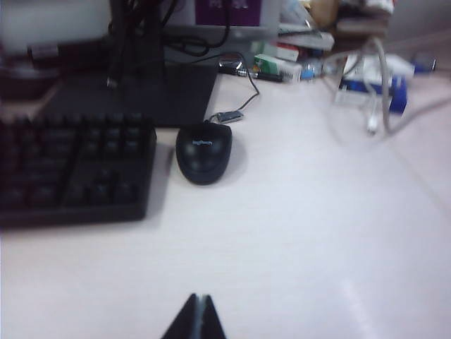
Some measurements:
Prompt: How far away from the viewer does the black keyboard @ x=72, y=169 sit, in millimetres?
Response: Around 298 millimetres.

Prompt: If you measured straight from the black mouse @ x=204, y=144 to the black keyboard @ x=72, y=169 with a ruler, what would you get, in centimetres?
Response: The distance is about 12.6 centimetres.

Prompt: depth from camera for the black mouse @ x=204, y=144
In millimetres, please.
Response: The black mouse @ x=204, y=144 sits about 327 millimetres away.

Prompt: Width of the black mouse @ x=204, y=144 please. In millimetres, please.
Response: Around 55 millimetres, I'd say.

